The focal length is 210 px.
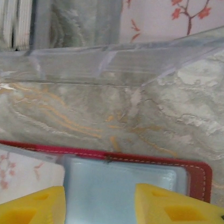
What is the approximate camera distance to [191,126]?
4.66 inches

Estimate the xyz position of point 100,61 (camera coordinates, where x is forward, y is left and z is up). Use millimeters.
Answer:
(83, 5, 20)

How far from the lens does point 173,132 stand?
0.119 meters

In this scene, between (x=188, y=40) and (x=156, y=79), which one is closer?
(x=188, y=40)

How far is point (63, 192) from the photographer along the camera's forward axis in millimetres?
88

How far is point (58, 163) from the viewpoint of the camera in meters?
0.113

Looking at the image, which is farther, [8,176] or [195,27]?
[8,176]

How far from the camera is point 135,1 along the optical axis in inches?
3.20

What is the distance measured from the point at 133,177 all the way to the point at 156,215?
0.043 meters

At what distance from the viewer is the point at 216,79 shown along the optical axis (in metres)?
0.117

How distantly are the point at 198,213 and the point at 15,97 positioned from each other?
12.0 cm

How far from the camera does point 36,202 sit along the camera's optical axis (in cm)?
7.3

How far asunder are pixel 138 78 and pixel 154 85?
10 mm

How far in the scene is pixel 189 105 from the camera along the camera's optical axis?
119mm

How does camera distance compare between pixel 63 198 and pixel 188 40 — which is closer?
pixel 188 40

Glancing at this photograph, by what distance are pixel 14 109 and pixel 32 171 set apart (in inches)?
1.74

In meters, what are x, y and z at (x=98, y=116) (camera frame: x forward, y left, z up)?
(0.126, 0.008, -0.003)
